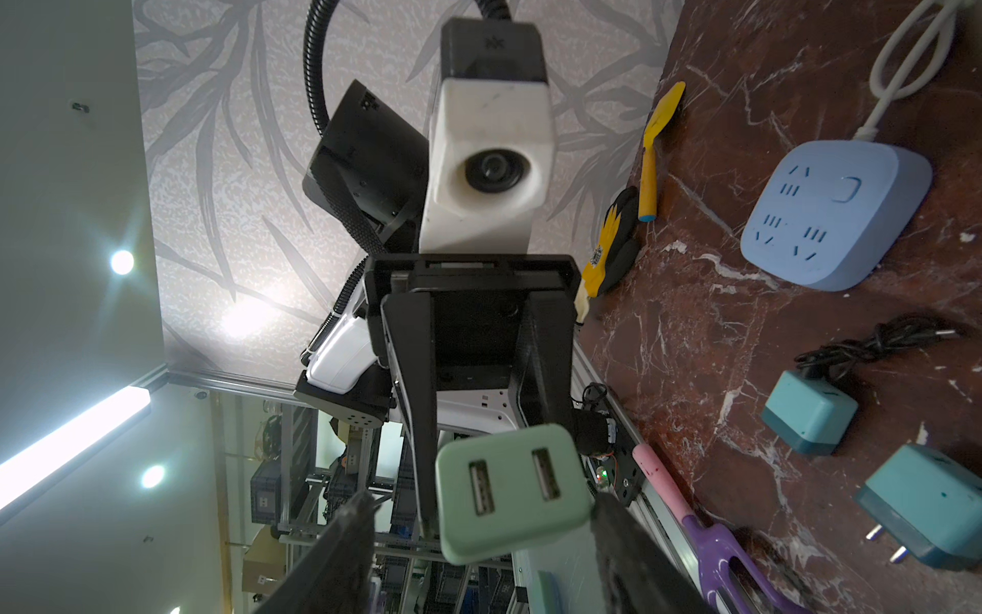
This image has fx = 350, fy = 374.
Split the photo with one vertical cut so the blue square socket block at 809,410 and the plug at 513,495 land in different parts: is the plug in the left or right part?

left

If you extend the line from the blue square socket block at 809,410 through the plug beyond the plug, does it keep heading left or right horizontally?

left

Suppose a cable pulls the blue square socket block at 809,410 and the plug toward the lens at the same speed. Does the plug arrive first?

yes

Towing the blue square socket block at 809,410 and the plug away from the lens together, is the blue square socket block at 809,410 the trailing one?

no

